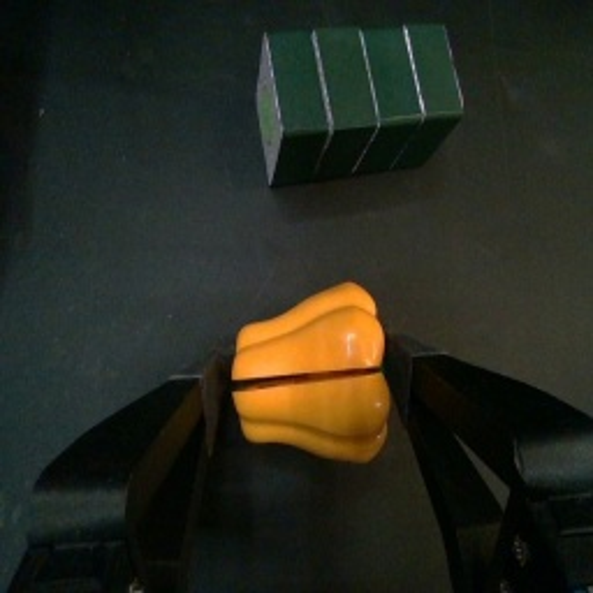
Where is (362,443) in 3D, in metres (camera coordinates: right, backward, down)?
(0.026, -0.132, 0.040)

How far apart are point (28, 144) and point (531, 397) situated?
201mm

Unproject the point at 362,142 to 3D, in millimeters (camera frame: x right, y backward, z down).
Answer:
(32, -161, -53)

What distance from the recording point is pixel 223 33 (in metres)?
0.186

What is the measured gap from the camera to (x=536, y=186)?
0.209m

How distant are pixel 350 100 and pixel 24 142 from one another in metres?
0.144

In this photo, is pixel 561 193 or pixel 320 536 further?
pixel 561 193

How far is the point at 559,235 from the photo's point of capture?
206 millimetres

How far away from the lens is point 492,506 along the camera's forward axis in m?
0.103

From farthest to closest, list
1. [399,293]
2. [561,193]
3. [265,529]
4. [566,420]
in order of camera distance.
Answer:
1. [561,193]
2. [399,293]
3. [265,529]
4. [566,420]

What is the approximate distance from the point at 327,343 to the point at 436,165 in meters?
0.118

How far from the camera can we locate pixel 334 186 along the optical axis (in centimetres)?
18.4

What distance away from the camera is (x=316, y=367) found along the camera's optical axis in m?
0.129

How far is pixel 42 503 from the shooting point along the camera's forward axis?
70 mm

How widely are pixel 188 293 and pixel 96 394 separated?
0.049m

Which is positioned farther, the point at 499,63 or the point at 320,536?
the point at 499,63

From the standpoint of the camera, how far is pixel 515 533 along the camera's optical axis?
0.247ft

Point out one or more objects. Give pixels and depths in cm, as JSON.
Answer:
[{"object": "squash", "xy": [313, 406], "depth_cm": 12.9}]
